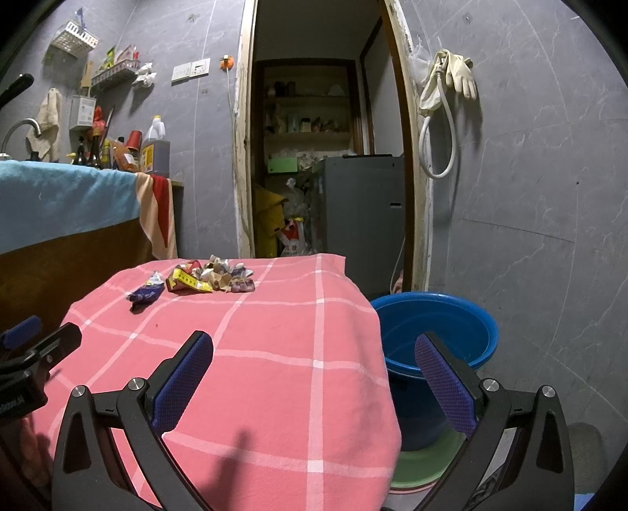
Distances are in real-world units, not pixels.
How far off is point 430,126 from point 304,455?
1065 millimetres

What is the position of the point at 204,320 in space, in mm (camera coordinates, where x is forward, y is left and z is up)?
(255, 124, -68)

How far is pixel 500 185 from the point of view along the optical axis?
560 millimetres

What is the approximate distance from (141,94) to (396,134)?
1455 mm

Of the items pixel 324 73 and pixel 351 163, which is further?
pixel 324 73

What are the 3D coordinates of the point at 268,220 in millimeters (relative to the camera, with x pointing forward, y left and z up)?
(1747, 320, 306)

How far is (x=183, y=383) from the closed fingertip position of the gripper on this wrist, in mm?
74

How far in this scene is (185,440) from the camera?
0.110 meters

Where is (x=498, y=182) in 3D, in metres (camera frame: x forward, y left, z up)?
(0.566, -0.593, 0.253)

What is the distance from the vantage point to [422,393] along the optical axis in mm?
281

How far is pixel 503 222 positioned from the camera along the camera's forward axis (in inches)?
22.43

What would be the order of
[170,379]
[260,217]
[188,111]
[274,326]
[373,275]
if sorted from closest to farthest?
[170,379] → [274,326] → [188,111] → [373,275] → [260,217]

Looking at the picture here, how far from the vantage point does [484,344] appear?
1.055 feet

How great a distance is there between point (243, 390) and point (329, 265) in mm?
314

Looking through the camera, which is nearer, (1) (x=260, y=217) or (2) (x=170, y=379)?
(2) (x=170, y=379)

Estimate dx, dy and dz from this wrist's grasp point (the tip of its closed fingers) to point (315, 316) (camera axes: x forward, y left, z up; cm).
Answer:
(13.6, -0.3, -2.4)

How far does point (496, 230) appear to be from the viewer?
1.993 feet

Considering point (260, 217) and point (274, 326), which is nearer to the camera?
point (274, 326)

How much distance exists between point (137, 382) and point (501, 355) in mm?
885

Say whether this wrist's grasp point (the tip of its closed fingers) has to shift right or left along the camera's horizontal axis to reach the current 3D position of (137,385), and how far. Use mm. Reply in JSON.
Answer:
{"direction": "left", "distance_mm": 63}

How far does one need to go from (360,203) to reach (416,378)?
1062 mm

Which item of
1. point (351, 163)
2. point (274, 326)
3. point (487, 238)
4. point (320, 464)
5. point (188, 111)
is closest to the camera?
point (320, 464)

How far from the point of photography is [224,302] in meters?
0.305

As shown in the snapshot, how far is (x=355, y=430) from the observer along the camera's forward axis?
0.468 ft

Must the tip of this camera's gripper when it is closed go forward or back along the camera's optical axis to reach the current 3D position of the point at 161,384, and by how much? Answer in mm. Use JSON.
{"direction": "back", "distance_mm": 64}

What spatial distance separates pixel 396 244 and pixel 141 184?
48.45 inches

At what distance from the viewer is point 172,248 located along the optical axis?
68.4cm
